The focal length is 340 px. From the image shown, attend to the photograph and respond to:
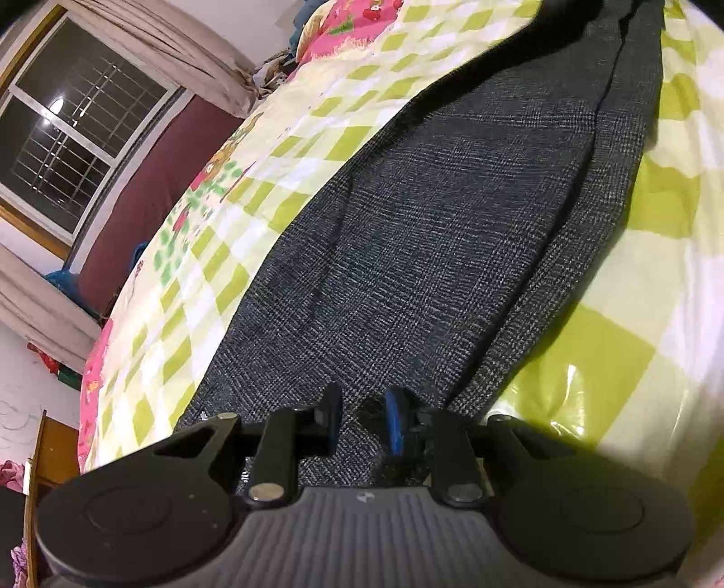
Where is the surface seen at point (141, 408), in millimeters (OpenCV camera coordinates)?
(-298, 132, 375)

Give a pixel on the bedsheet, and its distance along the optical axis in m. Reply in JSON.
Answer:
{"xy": [288, 135], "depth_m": 0.558}

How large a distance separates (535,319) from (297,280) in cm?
18.1

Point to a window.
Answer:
[73, 149]

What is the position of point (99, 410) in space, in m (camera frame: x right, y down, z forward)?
(-0.498, 0.189, 0.481)

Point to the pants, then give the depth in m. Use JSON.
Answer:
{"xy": [430, 216], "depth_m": 0.212}

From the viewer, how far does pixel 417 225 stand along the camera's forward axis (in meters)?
0.215

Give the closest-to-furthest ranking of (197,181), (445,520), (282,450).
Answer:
(445,520) < (282,450) < (197,181)

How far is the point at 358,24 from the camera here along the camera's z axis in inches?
25.53

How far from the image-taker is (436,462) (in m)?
0.070

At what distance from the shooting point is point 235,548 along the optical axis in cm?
4.3

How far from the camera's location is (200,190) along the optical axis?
841 millimetres

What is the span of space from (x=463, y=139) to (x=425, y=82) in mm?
180

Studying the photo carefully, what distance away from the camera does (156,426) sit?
1.083 feet

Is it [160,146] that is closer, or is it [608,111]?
[608,111]

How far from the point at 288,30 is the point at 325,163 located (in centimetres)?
217.7

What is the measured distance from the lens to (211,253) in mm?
483

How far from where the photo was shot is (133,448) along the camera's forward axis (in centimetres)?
35.2

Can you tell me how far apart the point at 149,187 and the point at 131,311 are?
1399 millimetres

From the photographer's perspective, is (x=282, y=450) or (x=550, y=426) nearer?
(x=282, y=450)
